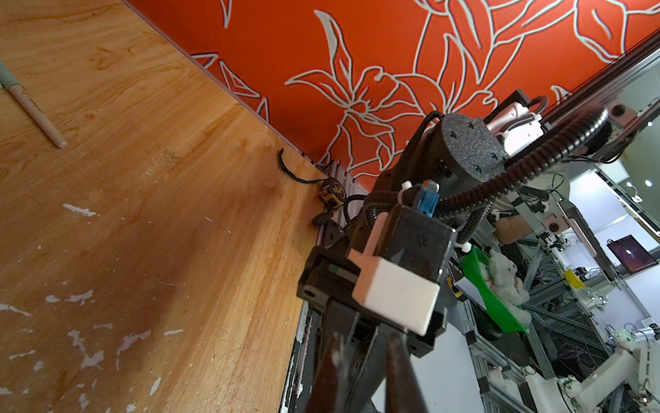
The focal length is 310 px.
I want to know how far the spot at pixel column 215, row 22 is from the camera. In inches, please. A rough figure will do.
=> 26 in
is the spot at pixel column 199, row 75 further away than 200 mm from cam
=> yes
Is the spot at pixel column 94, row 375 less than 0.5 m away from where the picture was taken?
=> yes
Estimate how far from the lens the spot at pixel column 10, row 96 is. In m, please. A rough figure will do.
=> 0.37 m
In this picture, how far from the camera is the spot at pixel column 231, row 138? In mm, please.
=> 586 mm
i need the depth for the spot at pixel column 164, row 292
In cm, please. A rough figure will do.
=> 37 cm
